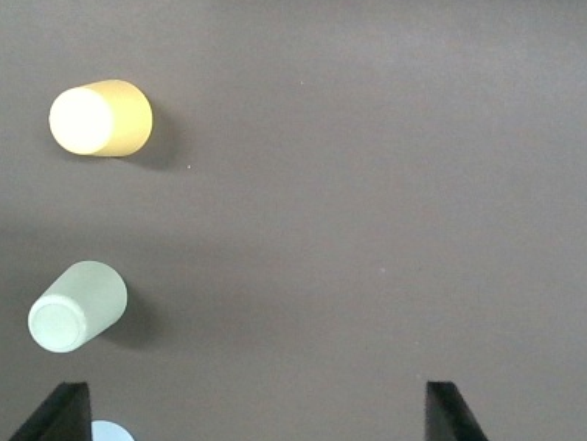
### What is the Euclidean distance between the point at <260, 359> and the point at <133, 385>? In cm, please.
14.4cm

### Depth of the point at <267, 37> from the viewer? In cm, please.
54.1cm

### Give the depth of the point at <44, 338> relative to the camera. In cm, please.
52.1cm

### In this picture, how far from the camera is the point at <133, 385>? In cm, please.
62.4cm

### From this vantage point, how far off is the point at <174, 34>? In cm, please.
54.4cm

